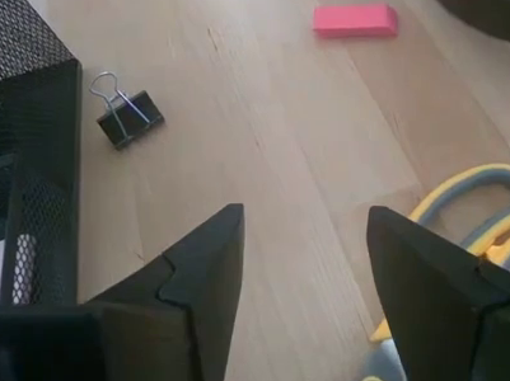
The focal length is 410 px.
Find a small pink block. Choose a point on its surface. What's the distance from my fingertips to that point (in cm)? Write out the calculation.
Where the fingertips would meet: at (306, 234), depth ≈ 10.9 cm
Small pink block: at (354, 20), depth ≈ 24.9 cm
Forward = object depth - fingertip depth = 24.9 - 10.9 = 14.0 cm
Right of the fingertips ≈ 4.3 cm
Down from the fingertips ≈ -10.6 cm
Total distance = sqrt(forward^2 + right^2 + down^2) = sqrt(14.0^2 + 4.3^2 + (-10.6)^2) = 18.1 cm
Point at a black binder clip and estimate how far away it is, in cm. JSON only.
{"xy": [126, 114], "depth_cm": 23.5}
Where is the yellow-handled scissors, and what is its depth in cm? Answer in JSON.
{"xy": [503, 224], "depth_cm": 17.3}
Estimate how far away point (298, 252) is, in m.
0.188
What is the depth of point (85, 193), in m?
0.222
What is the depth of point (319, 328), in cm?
17.0
